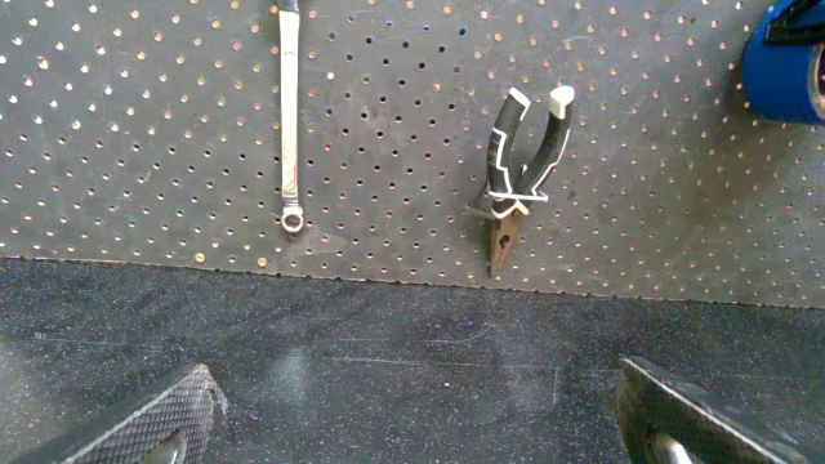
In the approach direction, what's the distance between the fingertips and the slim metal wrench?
approx. 23.2 cm
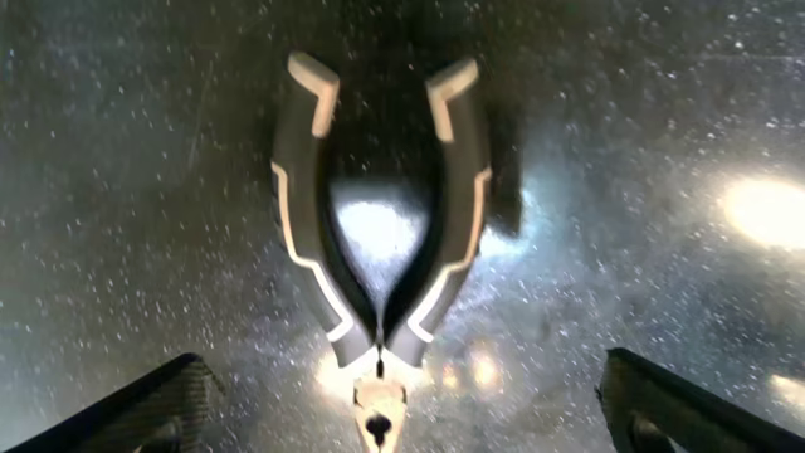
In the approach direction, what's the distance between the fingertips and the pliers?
approx. 3.3 cm
